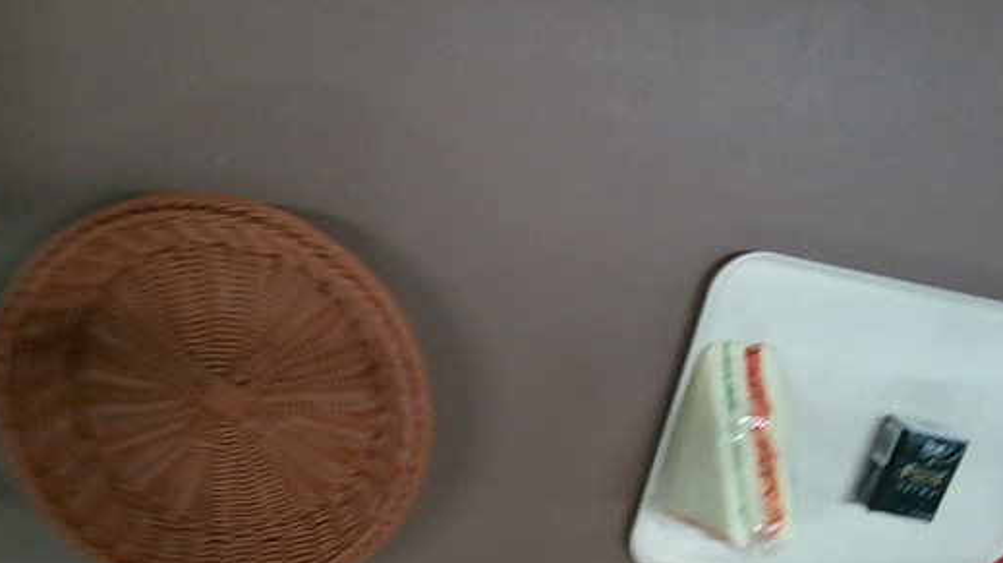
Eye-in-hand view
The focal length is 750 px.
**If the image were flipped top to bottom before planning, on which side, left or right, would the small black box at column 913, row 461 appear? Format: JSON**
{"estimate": "right"}

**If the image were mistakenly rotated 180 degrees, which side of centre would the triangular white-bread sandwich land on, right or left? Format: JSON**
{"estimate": "left"}

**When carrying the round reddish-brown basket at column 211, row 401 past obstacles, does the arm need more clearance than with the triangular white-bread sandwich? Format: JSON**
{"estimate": "yes"}

